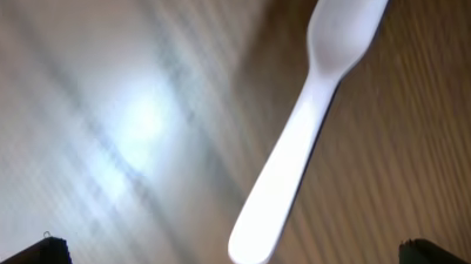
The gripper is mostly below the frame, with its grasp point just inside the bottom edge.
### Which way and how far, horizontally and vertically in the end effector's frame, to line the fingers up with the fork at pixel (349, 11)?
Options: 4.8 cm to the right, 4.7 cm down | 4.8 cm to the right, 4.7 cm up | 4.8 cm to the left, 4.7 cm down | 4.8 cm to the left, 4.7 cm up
4.8 cm to the right, 4.7 cm up

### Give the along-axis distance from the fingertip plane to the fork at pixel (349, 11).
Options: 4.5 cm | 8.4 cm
8.4 cm

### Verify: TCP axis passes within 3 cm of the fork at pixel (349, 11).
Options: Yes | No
No

